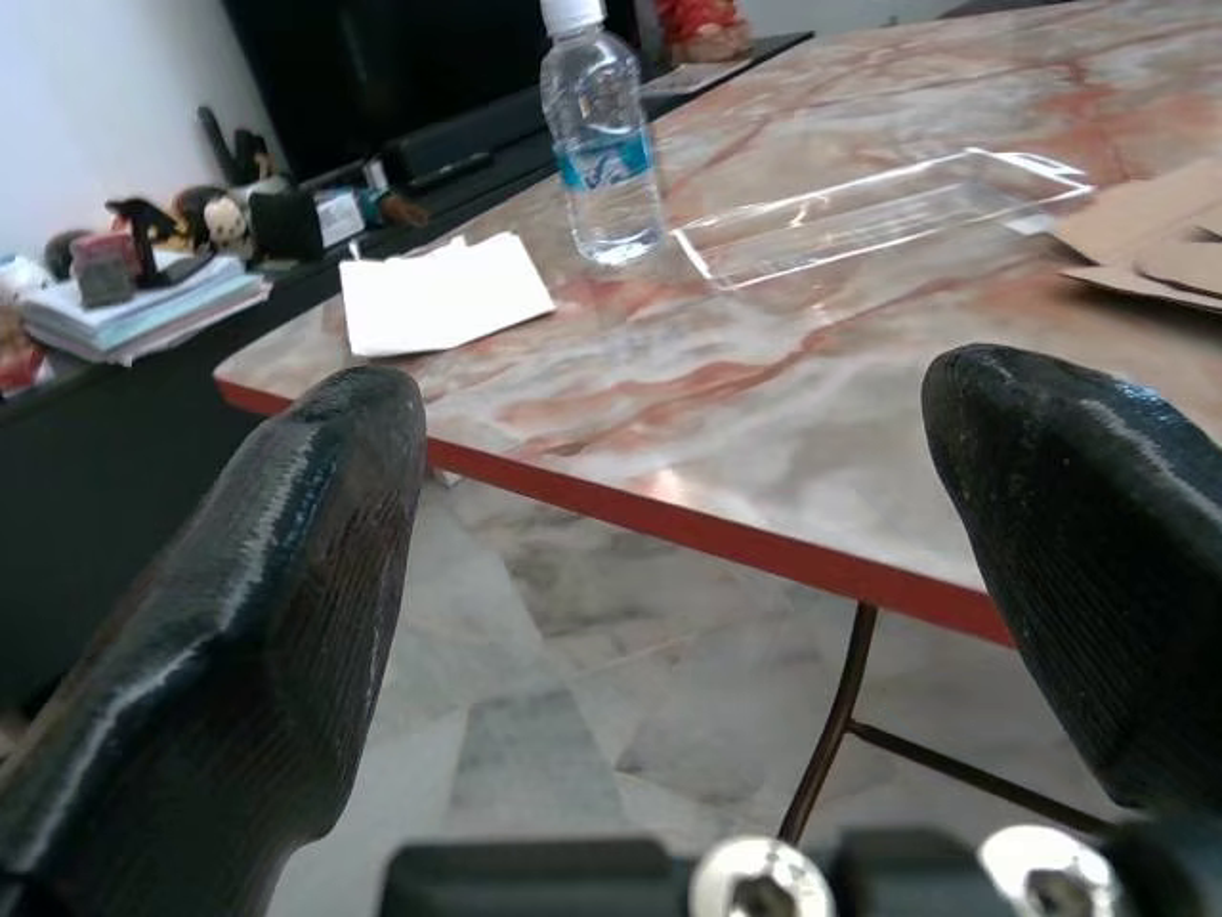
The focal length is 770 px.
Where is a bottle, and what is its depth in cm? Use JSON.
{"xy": [602, 134], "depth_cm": 42.5}
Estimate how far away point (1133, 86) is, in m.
0.537
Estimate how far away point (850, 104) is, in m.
0.658
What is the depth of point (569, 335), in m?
0.403
